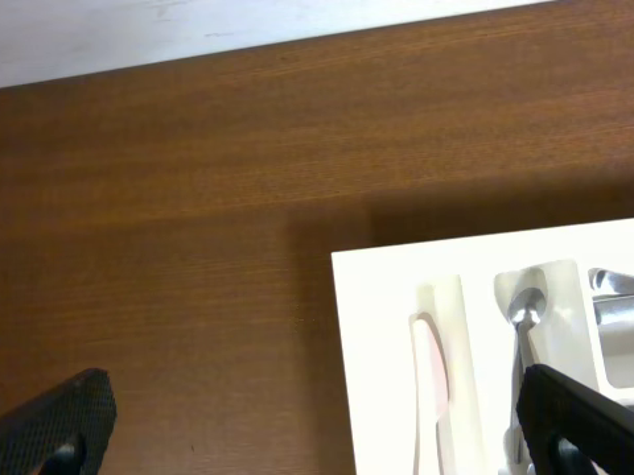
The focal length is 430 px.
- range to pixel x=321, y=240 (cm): 37
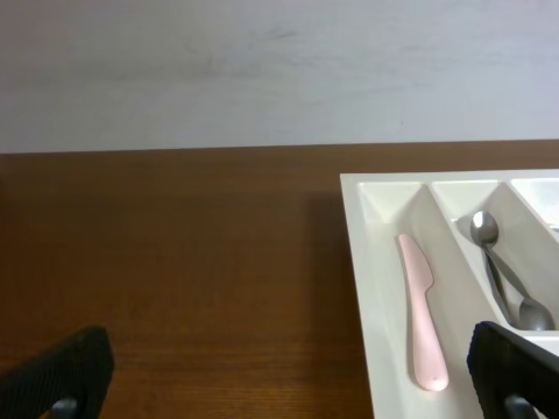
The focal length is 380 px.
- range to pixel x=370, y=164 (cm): 55
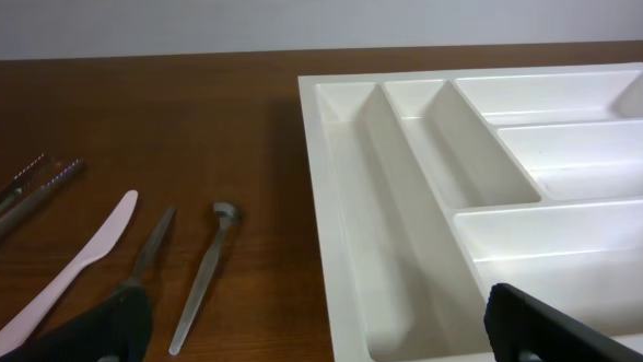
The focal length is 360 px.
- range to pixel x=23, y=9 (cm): 51
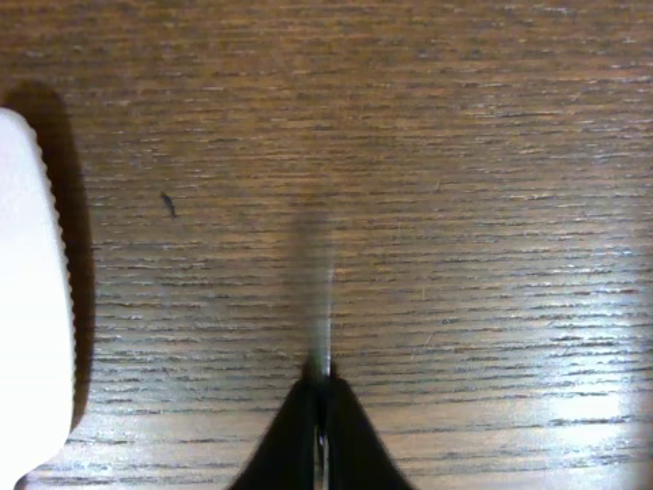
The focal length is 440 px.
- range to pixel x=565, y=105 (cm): 8
